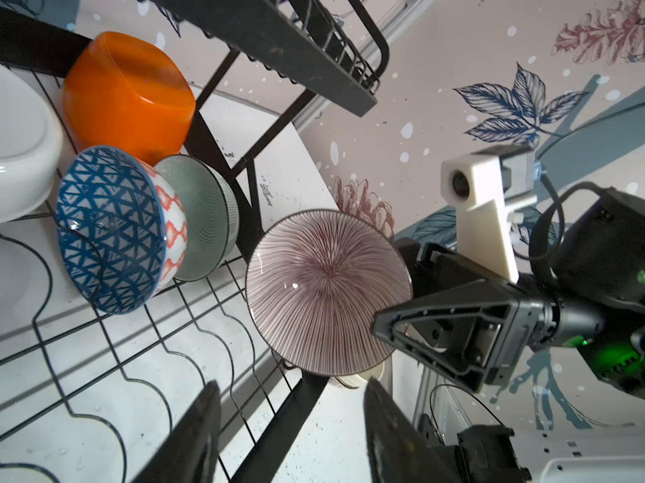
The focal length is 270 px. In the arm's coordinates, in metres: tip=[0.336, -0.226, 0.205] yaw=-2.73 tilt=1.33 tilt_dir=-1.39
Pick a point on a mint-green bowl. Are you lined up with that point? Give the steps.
Mint-green bowl: pixel (204, 218)
Going straight down, the gripper lands at: (103, 459)
Offset right in the image ~ -0.008 m, ignoring height (the point only appears right of the landing spot because of the viewpoint)
Offset up in the image ~ 0.163 m
Image right, in the arm's axes = (cos(yaw), sin(yaw)) = (cos(-2.73), sin(-2.73)) = (-0.916, -0.400)
Image up, in the arm's axes = (-sin(yaw), cos(yaw)) = (0.400, -0.916)
Move = offset right * image right + offset up * image up = -0.008 * (-0.916, -0.400) + 0.163 * (0.400, -0.916) = (0.073, -0.146) m
Target = tip + move = (0.336, -0.226) + (0.073, -0.146) = (0.409, -0.372) m
Distance to move = sqrt(0.073**2 + (-0.146)**2) = 0.163 m
Lined up (within 0.02 m)? 0.163 >= 0.02, so no
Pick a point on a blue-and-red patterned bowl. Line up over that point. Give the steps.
Blue-and-red patterned bowl: pixel (106, 230)
Going straight down, the gripper lands at: (103, 459)
Offset right in the image ~ -0.071 m
Offset up in the image ~ 0.145 m
Image right, in the arm's axes = (cos(yaw), sin(yaw)) = (cos(-2.73), sin(-2.73)) = (-0.916, -0.400)
Image up, in the arm's axes = (-sin(yaw), cos(yaw)) = (0.400, -0.916)
Move = offset right * image right + offset up * image up = -0.071 * (-0.916, -0.400) + 0.145 * (0.400, -0.916) = (0.123, -0.104) m
Target = tip + move = (0.336, -0.226) + (0.123, -0.104) = (0.459, -0.330) m
Distance to move = sqrt(0.123**2 + (-0.104)**2) = 0.161 m
Lined up before moving (within 0.02 m)? 0.161 >= 0.02, so no
